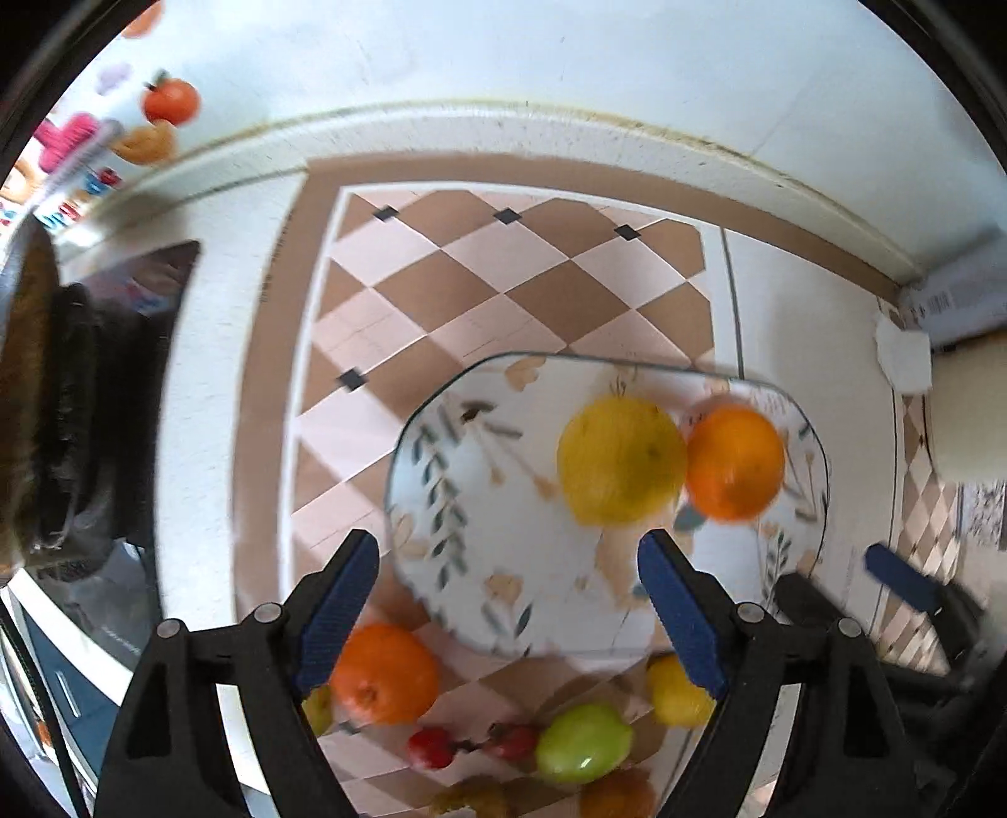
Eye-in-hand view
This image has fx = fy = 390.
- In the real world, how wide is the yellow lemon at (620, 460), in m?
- around 0.059 m
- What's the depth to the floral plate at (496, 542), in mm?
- around 202 mm
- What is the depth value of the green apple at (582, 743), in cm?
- around 15.8 cm
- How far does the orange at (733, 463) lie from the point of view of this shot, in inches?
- around 6.5 in
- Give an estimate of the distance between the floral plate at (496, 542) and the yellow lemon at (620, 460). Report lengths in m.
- around 0.085 m
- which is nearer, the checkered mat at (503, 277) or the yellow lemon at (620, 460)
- the yellow lemon
